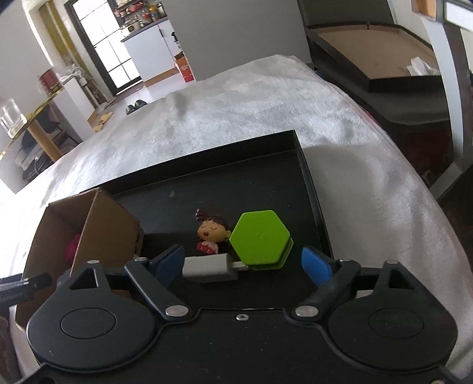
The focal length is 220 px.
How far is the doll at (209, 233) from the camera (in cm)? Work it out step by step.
True size ≈ 4.0 cm
Endpoints: (202, 251), (216, 216)
Apparent size = √((216 - 202)² + (251 - 216)²) = 38 px
Distance = focal length × true size / apparent size = 220 × 4.0 / 38 = 23.2 cm
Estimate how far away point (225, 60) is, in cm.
137.9
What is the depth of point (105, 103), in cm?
266.4
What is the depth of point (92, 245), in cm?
18.2
